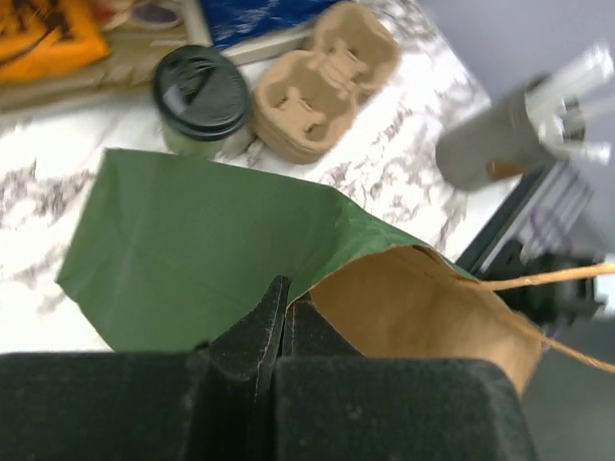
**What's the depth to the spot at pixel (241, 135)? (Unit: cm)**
Around 48.3cm

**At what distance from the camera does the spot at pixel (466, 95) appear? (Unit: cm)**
Around 64.5cm

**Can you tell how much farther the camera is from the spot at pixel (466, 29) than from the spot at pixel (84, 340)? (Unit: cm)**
Around 26.9cm

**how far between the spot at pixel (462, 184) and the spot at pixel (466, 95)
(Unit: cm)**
Around 17.2cm

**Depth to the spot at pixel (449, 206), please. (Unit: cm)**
Around 58.3cm

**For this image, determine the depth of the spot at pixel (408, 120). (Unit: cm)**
Around 58.8cm

